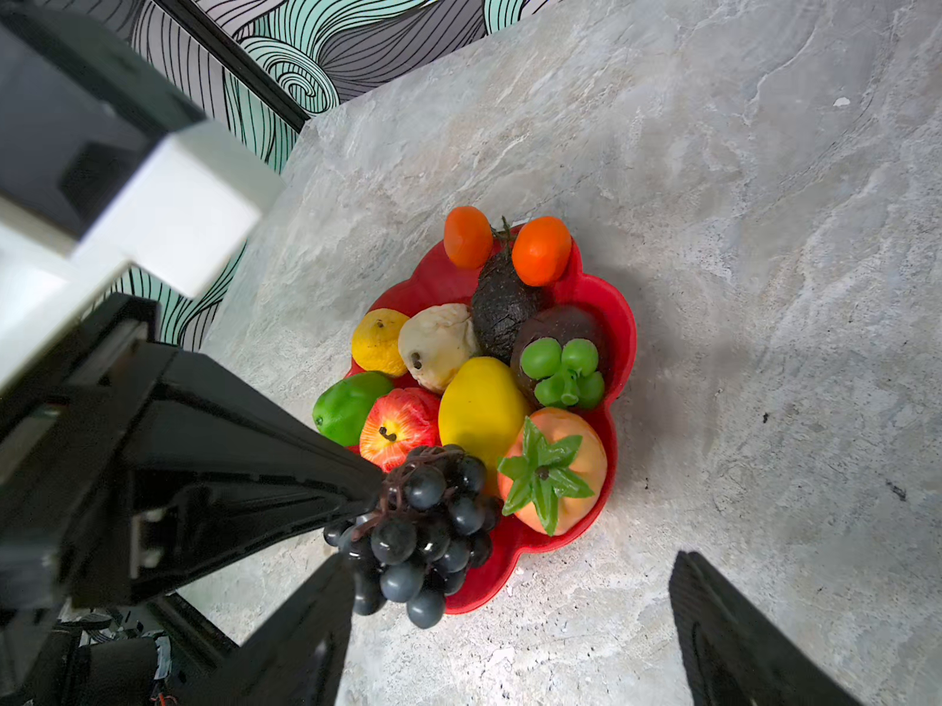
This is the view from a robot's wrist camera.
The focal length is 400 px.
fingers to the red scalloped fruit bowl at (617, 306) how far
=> 183mm
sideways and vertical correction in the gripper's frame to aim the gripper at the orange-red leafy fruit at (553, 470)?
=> right: 22mm and down: 46mm
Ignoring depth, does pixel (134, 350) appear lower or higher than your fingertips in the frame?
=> higher
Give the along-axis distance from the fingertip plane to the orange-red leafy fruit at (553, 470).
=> 84mm
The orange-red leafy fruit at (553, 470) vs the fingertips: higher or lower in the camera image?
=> higher
